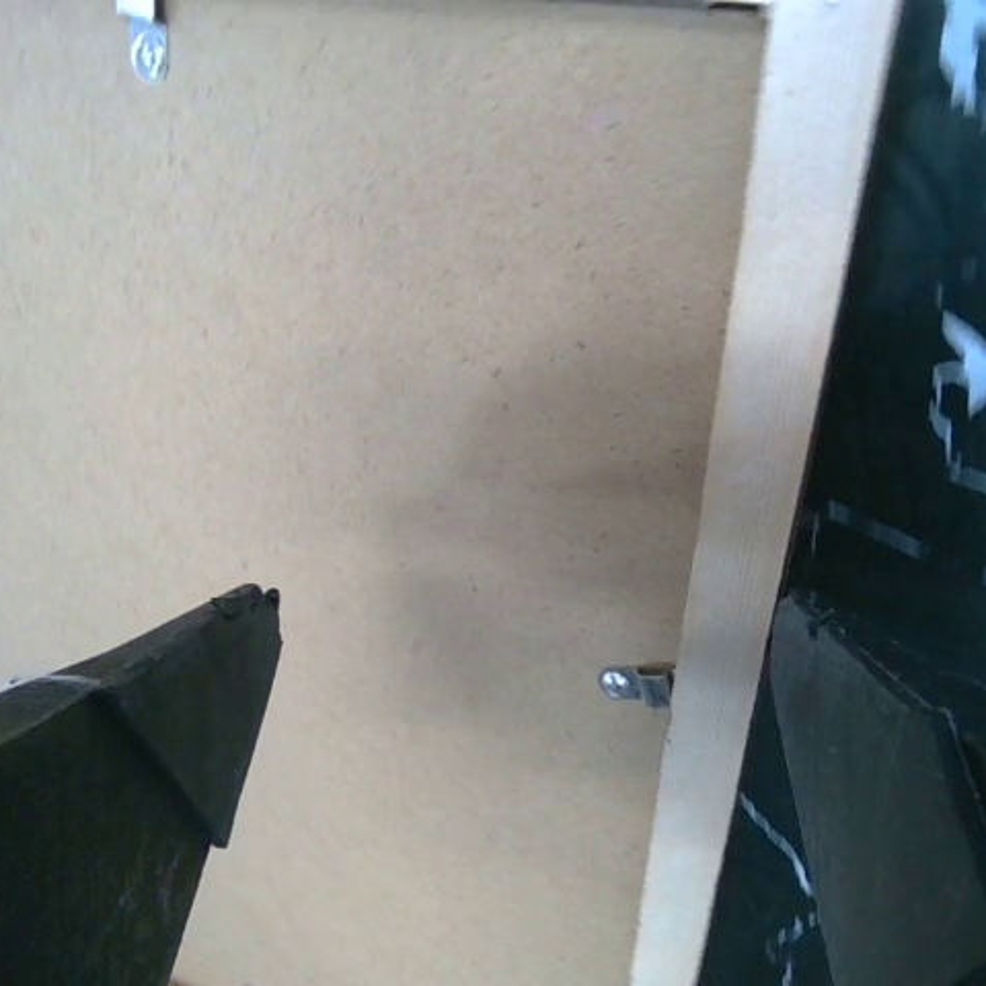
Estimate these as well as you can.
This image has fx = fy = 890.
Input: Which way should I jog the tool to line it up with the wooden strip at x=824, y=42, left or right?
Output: Right.
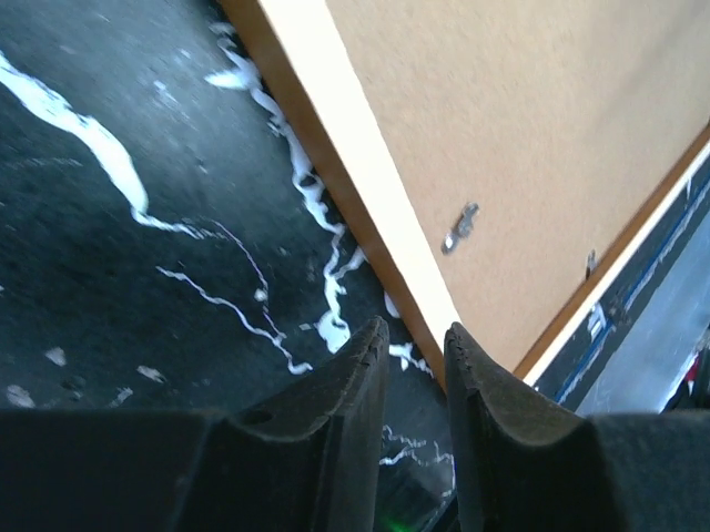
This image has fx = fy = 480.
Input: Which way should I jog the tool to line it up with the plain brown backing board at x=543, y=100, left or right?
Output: Right.
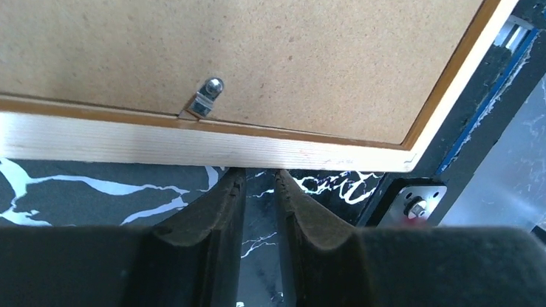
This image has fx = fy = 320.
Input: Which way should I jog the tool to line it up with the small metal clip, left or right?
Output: Left.
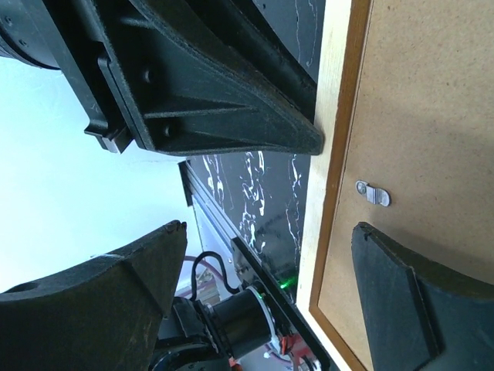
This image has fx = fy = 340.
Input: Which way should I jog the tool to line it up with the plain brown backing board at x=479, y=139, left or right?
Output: Right.
